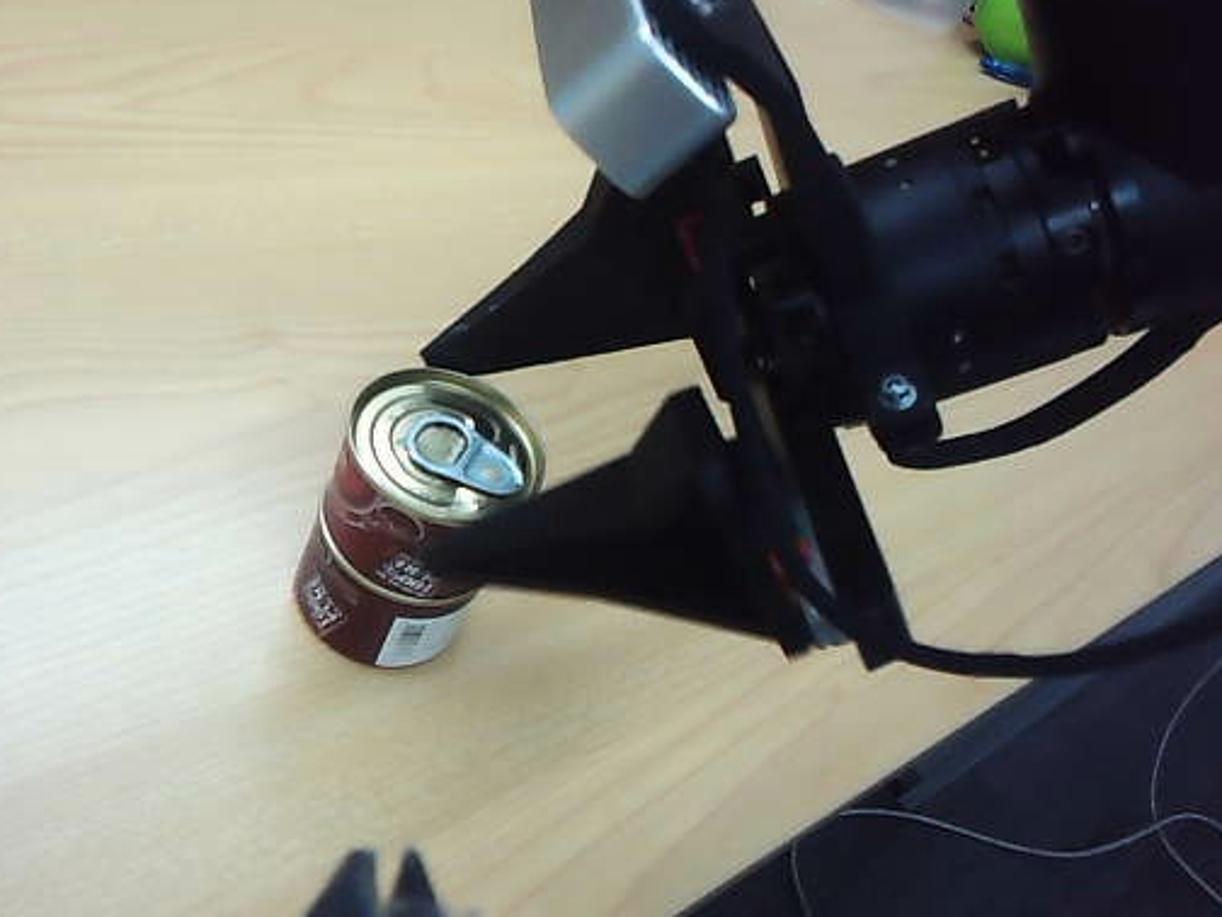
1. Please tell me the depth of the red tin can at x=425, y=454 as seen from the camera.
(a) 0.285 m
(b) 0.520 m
(a)
